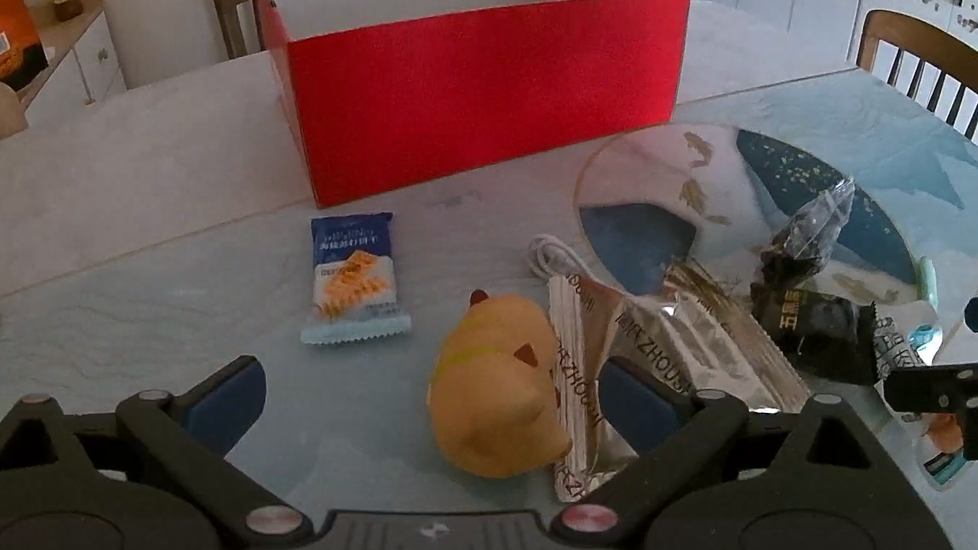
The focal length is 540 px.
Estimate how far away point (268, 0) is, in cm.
34.5
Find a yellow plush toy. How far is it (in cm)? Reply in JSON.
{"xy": [492, 398], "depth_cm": 16.3}
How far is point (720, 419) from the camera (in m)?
0.08
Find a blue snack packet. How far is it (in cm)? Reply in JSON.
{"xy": [356, 294], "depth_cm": 24.7}
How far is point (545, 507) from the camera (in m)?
0.18
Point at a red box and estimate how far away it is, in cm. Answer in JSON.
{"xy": [420, 64], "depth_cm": 28.5}
